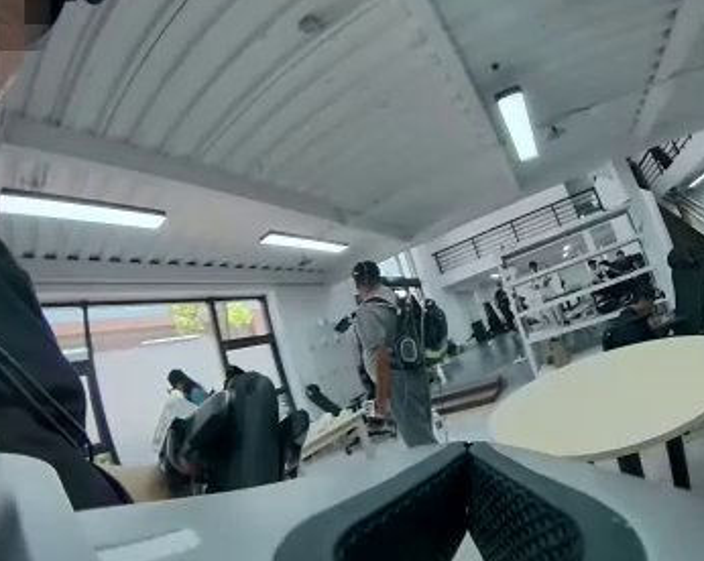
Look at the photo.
Of the two, the table at (x=619, y=391) and point (x=287, y=312), which one is farther back? Reply in plain English. Between point (x=287, y=312) and the table at (x=619, y=391), the one that lies farther from the camera is point (x=287, y=312).
